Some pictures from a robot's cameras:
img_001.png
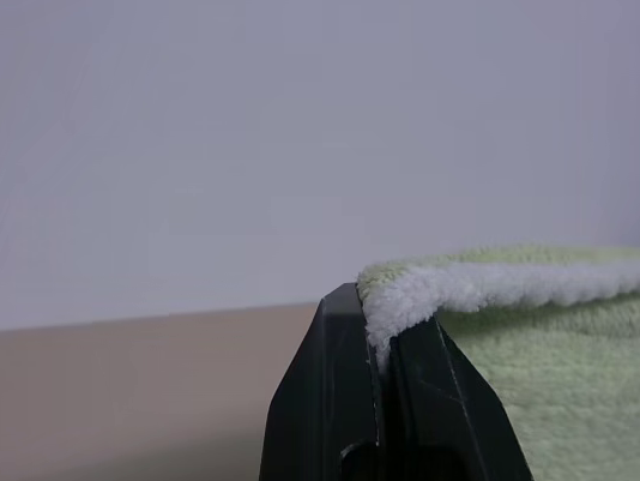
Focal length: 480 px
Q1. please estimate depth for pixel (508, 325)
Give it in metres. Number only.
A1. 0.093

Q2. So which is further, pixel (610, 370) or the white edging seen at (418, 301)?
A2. pixel (610, 370)

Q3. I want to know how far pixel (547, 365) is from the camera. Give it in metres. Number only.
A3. 0.098

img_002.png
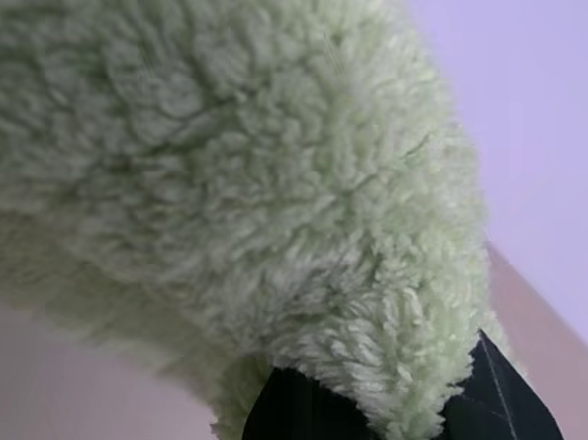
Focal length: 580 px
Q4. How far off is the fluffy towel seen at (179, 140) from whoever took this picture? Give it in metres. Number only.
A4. 0.058

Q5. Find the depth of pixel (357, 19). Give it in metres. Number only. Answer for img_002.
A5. 0.060

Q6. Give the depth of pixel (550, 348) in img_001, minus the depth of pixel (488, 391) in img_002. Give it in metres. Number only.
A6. 0.036

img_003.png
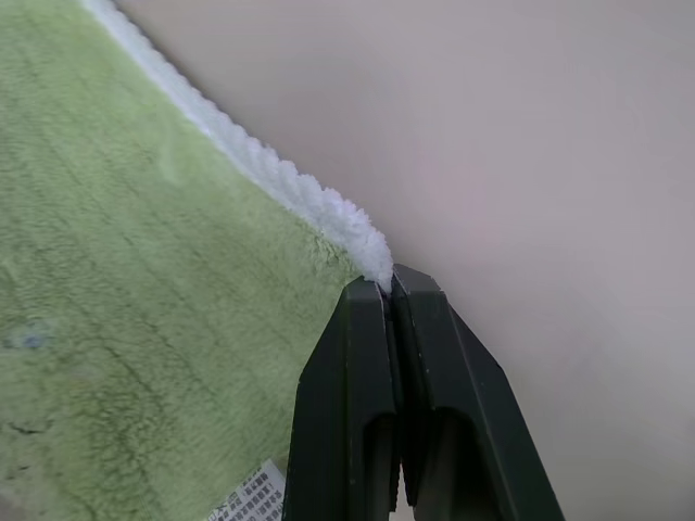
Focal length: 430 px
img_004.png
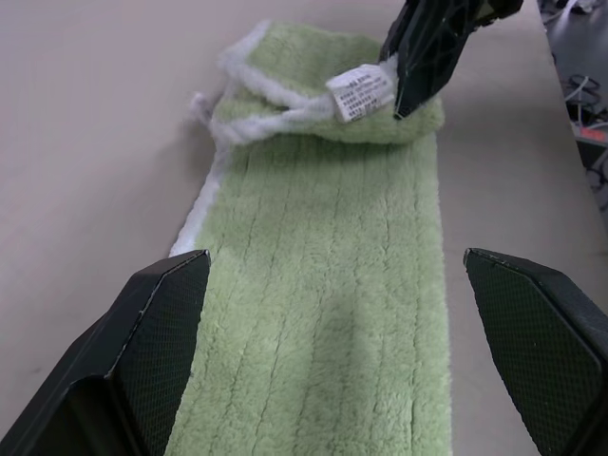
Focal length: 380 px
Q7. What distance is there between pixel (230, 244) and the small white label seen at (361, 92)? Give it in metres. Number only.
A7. 0.086

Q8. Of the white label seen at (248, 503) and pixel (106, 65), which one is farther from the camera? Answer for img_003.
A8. pixel (106, 65)

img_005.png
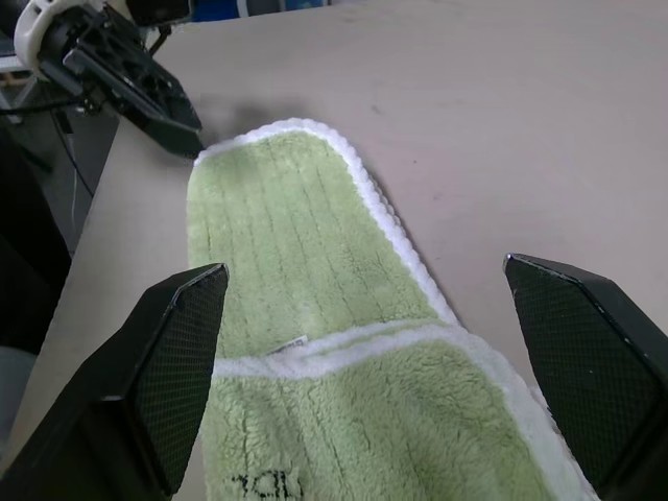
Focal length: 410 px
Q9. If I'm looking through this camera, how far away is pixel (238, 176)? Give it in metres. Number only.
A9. 0.269

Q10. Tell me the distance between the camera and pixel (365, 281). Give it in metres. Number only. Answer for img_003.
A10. 0.085

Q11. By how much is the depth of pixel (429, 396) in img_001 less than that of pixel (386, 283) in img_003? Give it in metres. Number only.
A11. 0.022

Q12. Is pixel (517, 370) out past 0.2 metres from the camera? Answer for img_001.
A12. no

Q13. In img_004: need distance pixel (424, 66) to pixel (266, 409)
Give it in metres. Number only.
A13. 0.146

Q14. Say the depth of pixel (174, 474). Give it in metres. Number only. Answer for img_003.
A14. 0.088

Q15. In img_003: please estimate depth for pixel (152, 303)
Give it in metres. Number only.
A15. 0.100

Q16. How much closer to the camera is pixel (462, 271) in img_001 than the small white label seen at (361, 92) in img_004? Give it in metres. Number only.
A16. 0.081

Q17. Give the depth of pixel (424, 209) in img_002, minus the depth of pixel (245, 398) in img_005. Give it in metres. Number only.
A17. -0.099

